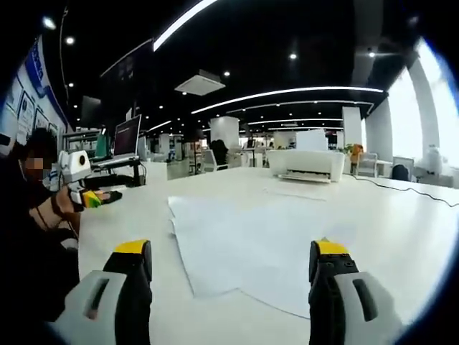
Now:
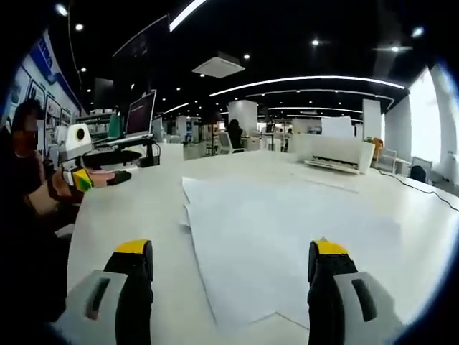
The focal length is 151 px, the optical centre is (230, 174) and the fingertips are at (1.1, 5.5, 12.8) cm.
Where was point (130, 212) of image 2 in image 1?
[125, 225]
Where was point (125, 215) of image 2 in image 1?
[121, 228]
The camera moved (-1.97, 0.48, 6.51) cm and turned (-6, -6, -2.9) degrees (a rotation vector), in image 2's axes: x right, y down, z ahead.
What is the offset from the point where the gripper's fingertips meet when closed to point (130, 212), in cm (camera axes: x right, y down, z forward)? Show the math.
Same point in image 1: (125, 225)
Lens distortion: too large to triangulate
Estimated depth ≈ 23.2 cm
Right of the camera ≈ -18.7 cm
Down from the camera ≈ 7.1 cm
From the fingertips = (right, down, depth) - fingertips = (-18.7, 7.1, 23.2) - (1.1, 5.5, 12.8) = (-19.8, 1.6, 10.4) cm
Would the fingertips close on that exact spot? no
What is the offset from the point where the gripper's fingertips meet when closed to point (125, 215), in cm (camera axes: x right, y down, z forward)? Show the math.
Same point in image 1: (121, 228)
Lens distortion: too large to triangulate
Estimated depth ≈ 21.7 cm
Right of the camera ≈ -18.9 cm
Down from the camera ≈ 7.5 cm
From the fingertips = (right, down, depth) - fingertips = (-18.9, 7.5, 21.7) - (1.1, 5.5, 12.8) = (-20.0, 2.0, 8.9) cm
Would the fingertips close on that exact spot? no
